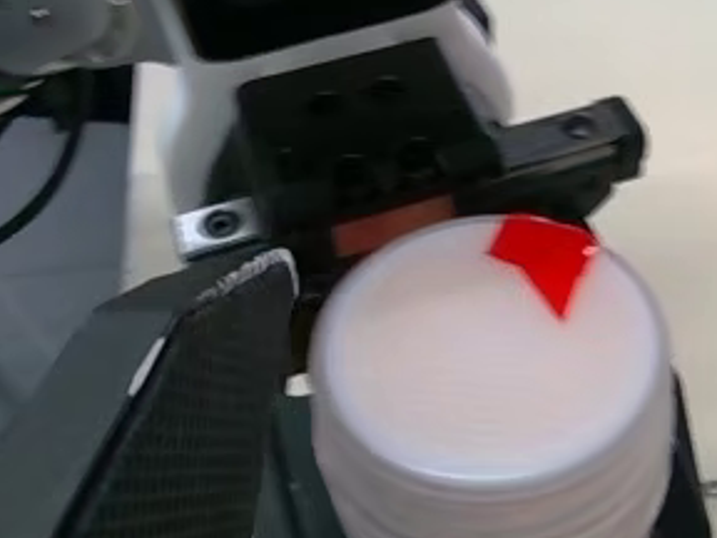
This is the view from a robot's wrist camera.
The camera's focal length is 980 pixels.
the cap at (486, 367) to pixel (461, 339) dist = 0.005 meters
distant one of the cap at (486, 367), pixel (354, 36) = Pixel (354, 36)
nearer the camera, pixel (489, 394) or pixel (414, 88) = Pixel (489, 394)
more distant: pixel (608, 536) or pixel (382, 48) = Pixel (382, 48)
